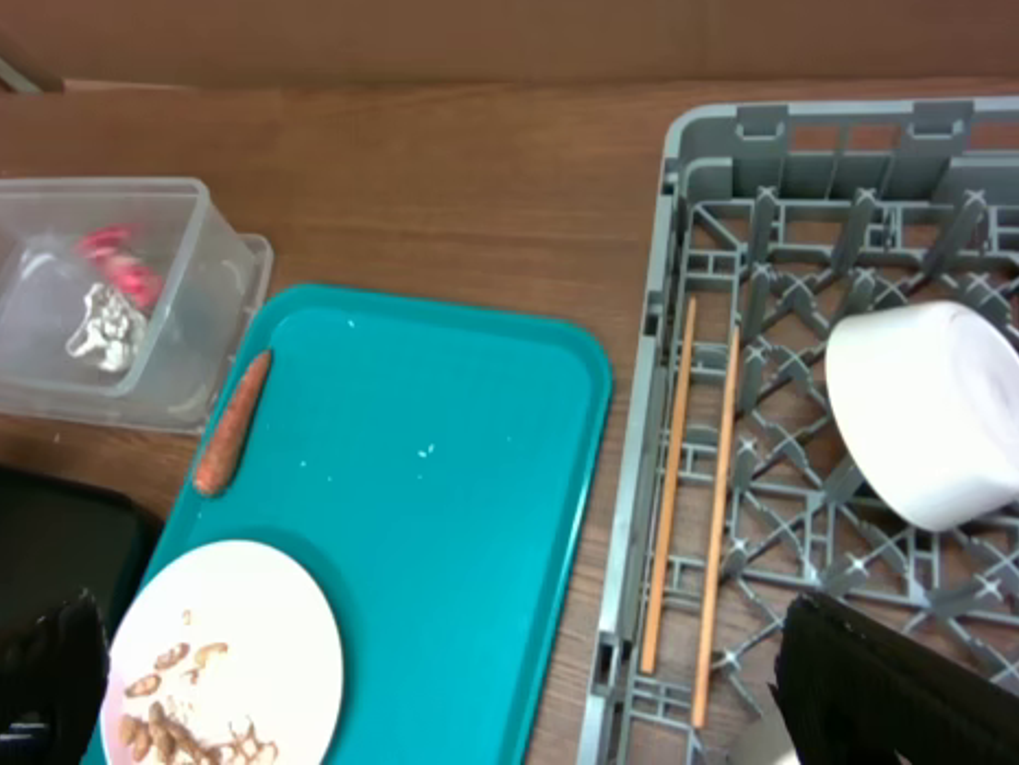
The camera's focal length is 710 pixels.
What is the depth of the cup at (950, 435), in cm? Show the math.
Actual span ≈ 10.3 cm
Endpoints: (889, 311), (988, 511)
Span in pixels = √((988 − 889)² + (511 − 311)²) = 223 px
Distance from the camera = focal length × actual span / span in pixels = 710 × 10.3 / 223 = 32.8 cm
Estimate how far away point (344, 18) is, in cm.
63.5
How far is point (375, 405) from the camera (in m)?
0.544
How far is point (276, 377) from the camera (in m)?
0.582
